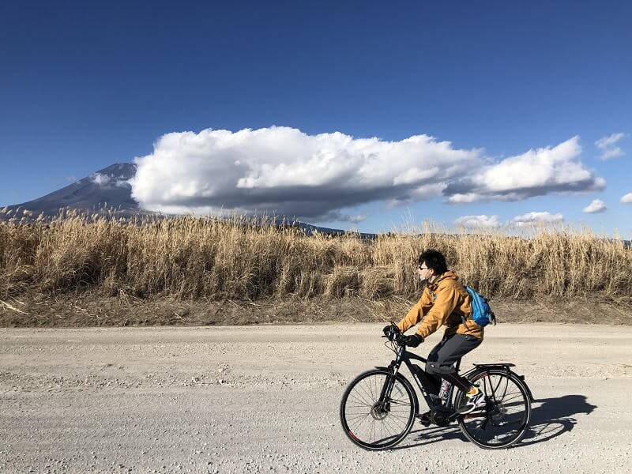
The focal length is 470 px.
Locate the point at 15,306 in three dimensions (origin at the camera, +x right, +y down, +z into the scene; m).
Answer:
(-7.02, 1.61, 11.00)

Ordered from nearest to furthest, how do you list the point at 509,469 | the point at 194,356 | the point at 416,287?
the point at 509,469
the point at 194,356
the point at 416,287

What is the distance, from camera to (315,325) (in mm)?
10984

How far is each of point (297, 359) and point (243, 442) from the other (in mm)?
3242

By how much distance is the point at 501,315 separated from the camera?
12172mm

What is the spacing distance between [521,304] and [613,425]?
8.43 m

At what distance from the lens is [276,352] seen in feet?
26.5

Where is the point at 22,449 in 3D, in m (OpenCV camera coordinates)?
(-2.61, 1.89, 4.19)

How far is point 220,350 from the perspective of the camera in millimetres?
8164

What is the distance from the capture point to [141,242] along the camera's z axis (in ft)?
44.9

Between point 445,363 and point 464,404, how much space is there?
46 cm

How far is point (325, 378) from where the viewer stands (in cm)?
659

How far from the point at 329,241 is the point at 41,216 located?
8961 mm

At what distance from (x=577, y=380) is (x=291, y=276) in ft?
26.9

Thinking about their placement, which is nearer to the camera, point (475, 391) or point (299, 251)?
point (475, 391)

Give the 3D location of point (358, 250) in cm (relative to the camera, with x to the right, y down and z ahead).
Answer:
(137, 45, 1529)

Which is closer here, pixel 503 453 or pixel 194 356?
pixel 503 453

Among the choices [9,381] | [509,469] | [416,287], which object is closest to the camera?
[509,469]

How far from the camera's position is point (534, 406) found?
558cm

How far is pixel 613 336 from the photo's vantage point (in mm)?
9898

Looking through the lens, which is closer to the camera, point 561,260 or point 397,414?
point 397,414

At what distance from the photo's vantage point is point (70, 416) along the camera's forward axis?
497cm

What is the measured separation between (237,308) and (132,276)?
124 inches
